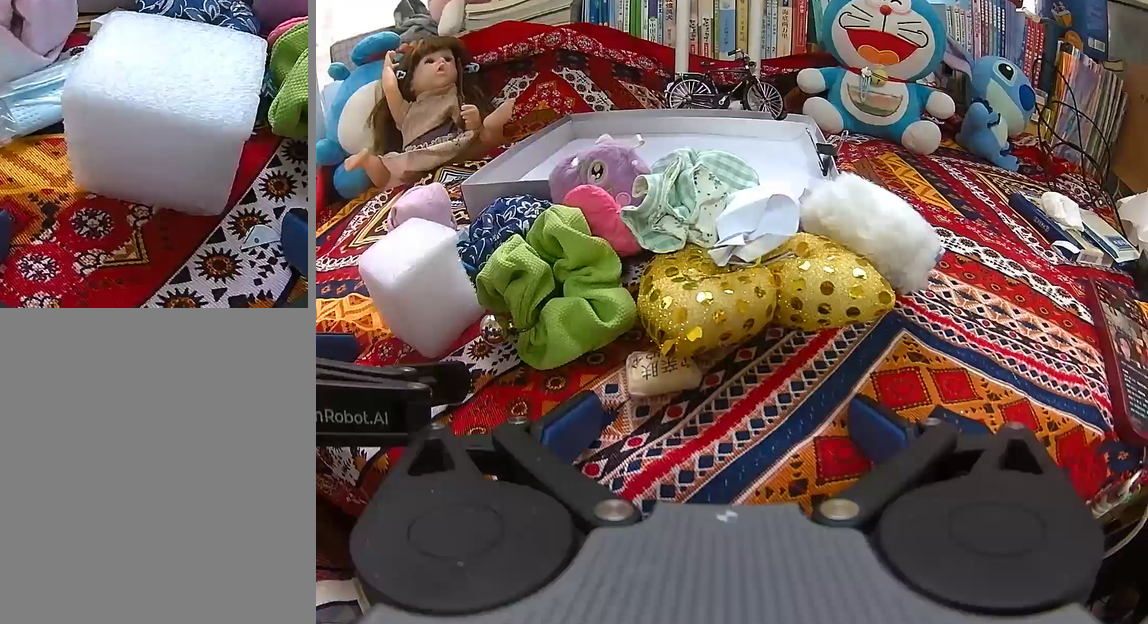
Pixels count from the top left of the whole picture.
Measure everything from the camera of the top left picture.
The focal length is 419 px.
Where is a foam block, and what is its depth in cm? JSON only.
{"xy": [162, 107], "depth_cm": 12.5}
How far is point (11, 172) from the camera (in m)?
0.17
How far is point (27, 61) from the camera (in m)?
0.20
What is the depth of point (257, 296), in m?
0.13
